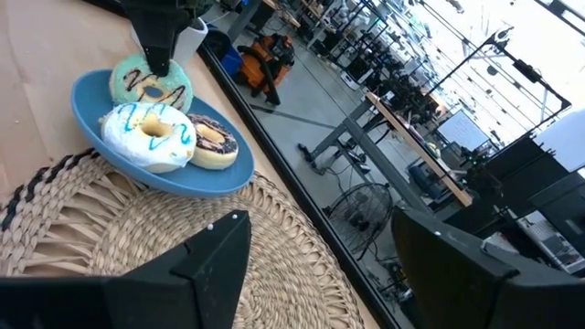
depth of the wicker mat at (x=119, y=228) = 24 cm
the spot at (x=80, y=69) depth from viewpoint = 34 cm
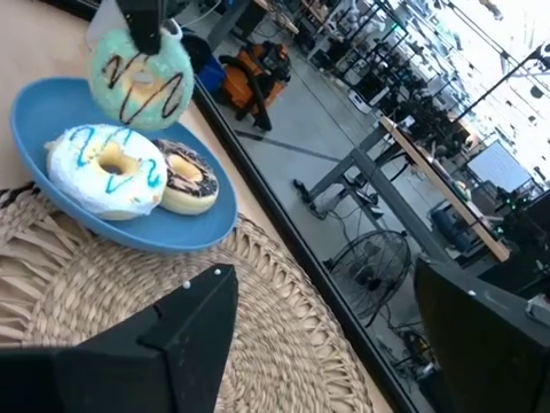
depth of the donut at (x=141, y=75) = 31 cm
the spot at (x=270, y=118) depth from viewpoint = 360 cm
